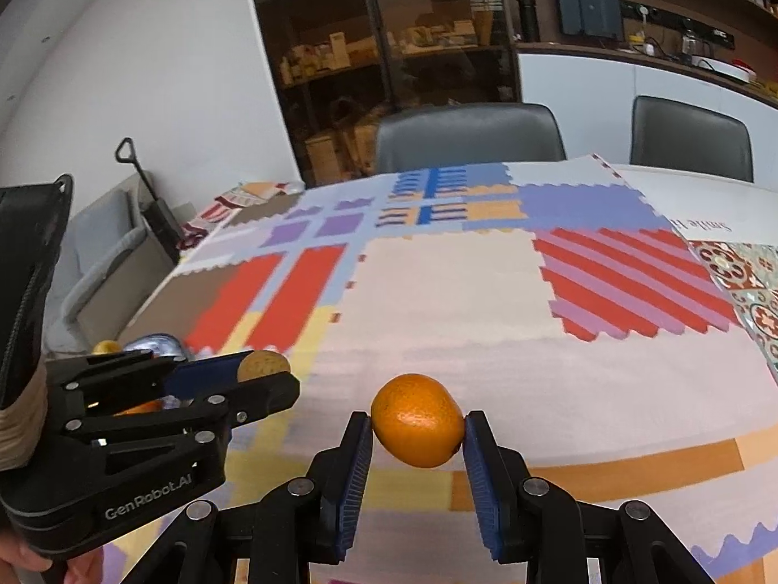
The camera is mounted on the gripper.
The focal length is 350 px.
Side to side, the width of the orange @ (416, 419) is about 3.4 cm.
